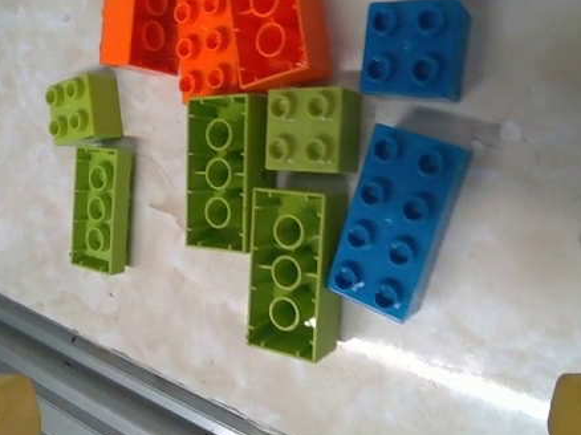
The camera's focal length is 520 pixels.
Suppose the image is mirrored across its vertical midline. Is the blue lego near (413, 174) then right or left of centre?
Left
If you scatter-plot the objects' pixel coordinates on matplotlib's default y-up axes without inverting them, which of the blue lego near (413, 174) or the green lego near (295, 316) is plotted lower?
The blue lego
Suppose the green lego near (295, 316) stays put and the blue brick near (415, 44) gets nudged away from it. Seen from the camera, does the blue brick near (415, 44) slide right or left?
Right
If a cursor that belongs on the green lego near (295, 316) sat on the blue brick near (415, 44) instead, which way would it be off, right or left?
Right
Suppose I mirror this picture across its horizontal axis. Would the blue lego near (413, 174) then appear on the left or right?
Right
